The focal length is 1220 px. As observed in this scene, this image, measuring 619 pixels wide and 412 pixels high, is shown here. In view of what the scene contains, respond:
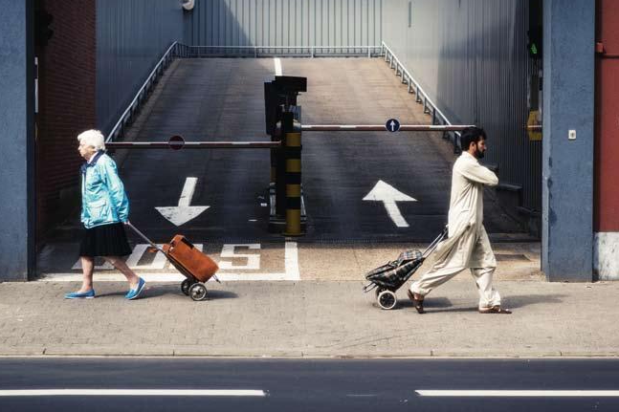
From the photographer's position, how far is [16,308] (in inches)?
448

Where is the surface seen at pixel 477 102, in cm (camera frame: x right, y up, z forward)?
(286, 176, 2079)

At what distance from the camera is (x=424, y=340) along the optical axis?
32.7 ft

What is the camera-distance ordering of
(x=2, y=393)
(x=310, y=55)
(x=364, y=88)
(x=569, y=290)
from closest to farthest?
1. (x=2, y=393)
2. (x=569, y=290)
3. (x=364, y=88)
4. (x=310, y=55)

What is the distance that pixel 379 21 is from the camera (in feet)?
147

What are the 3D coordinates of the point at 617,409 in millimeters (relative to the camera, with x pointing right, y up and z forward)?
(1843, -1219, 7339)

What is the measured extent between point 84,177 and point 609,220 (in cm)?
560

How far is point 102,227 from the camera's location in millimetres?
11785

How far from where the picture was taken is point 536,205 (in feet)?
52.8

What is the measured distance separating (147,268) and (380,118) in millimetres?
15217

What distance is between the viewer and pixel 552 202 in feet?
42.8

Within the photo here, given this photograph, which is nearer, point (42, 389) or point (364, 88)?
point (42, 389)

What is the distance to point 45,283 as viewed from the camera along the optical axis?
12987 mm

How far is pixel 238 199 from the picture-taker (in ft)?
61.6

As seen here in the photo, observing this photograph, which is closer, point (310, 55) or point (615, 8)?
point (615, 8)

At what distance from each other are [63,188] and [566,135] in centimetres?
734

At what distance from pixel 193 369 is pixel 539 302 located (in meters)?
4.33

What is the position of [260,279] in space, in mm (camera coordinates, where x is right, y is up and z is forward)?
(-533, -805, 13333)

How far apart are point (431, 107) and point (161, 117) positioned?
6.34 meters

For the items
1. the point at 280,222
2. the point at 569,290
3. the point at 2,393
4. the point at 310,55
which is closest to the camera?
the point at 2,393

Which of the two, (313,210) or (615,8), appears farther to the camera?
(313,210)

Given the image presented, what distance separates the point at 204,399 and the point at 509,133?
1109 cm

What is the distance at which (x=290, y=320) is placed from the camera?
1091 cm
